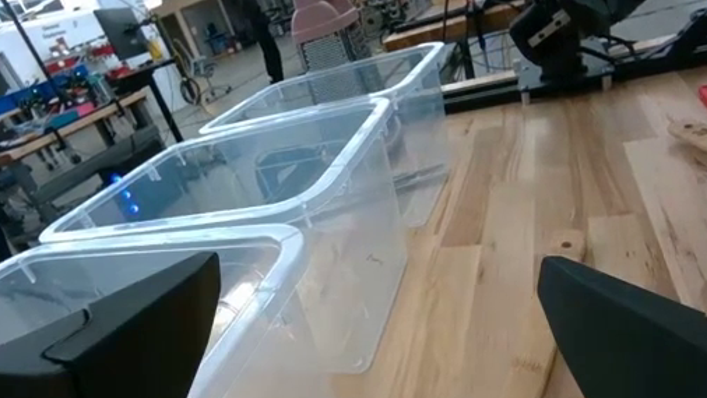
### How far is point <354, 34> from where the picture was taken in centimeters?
Around 62.8 cm.

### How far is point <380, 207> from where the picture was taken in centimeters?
Around 35.8 cm.

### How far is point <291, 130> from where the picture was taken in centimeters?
Around 42.8 cm.

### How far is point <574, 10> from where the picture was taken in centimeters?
Around 46.3 cm.

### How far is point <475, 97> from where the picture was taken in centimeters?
Around 76.6 cm.

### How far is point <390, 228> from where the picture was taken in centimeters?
Around 38.3 cm.

